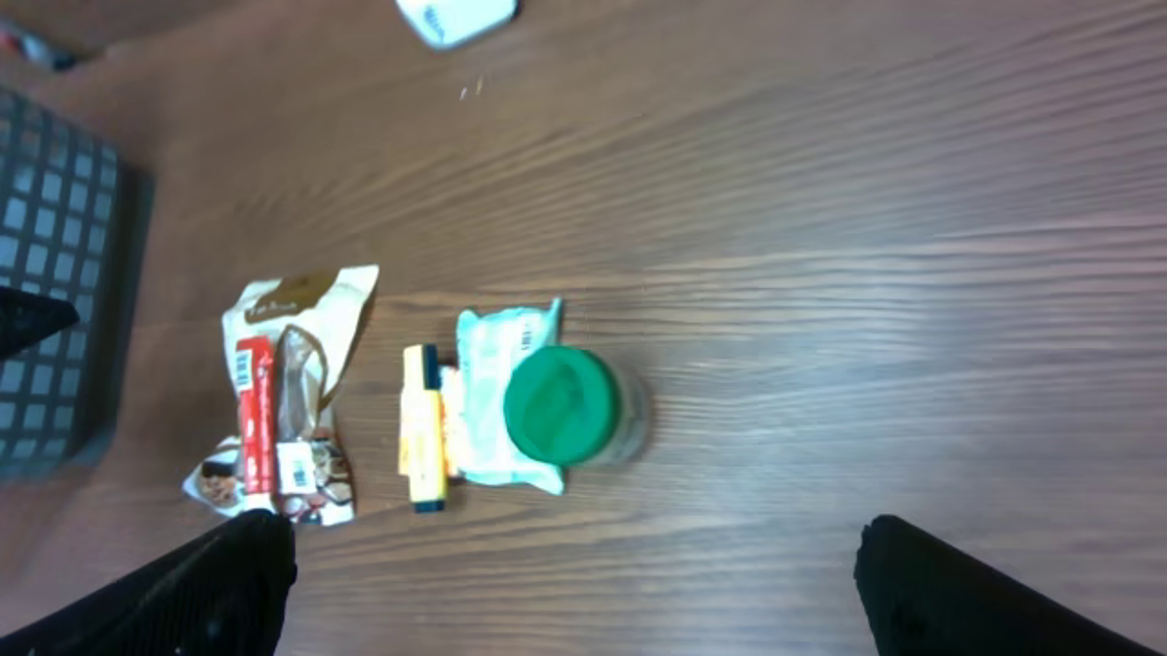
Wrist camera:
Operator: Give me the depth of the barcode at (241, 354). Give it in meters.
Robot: Approximately 0.479 meters.
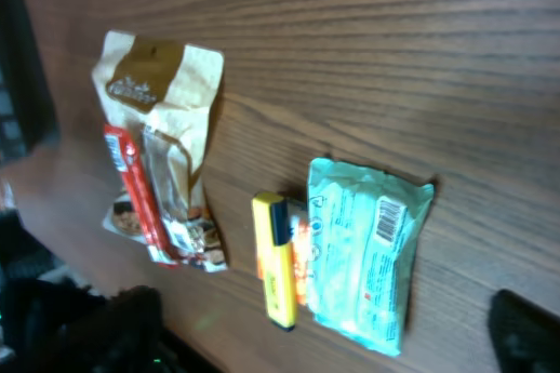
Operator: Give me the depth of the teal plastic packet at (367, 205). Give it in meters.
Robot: Approximately 0.211 meters.
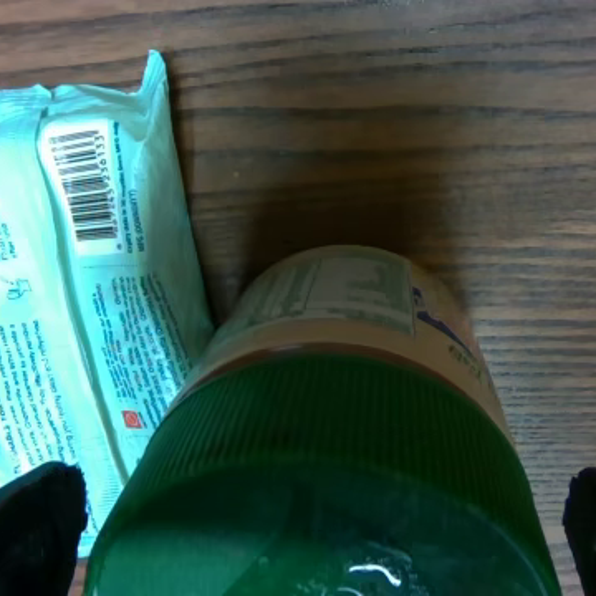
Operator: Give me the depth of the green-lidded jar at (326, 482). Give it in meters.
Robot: Approximately 0.060 meters.
